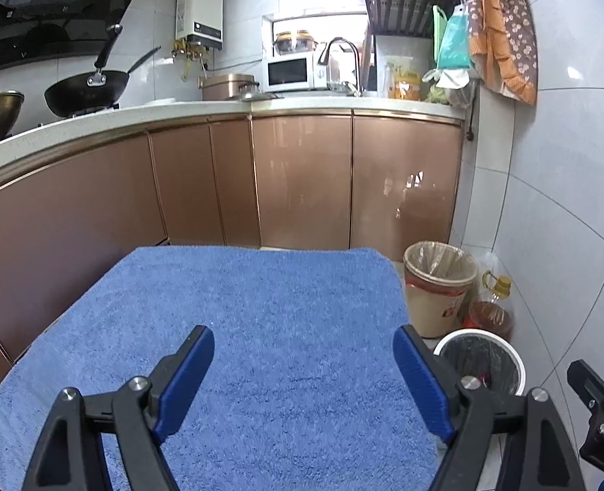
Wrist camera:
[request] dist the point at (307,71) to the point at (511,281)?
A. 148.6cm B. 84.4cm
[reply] A
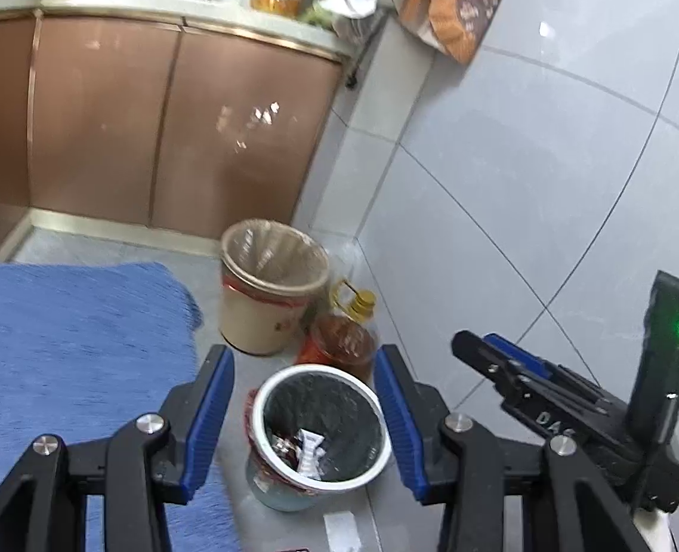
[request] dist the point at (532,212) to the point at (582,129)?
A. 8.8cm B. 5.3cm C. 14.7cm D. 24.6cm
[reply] C
